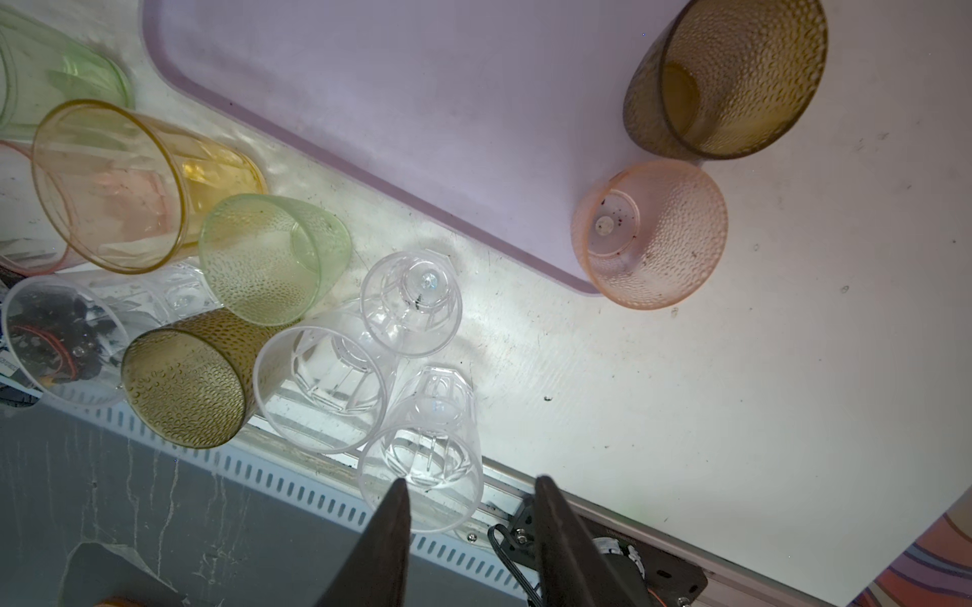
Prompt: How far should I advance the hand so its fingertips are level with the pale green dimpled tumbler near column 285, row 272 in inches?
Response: About 4.9 in.

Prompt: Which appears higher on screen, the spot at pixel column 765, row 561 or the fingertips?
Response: The fingertips.

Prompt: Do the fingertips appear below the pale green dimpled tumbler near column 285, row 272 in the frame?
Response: Yes.

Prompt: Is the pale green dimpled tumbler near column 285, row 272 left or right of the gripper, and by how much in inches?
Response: 4.4 in to the left.

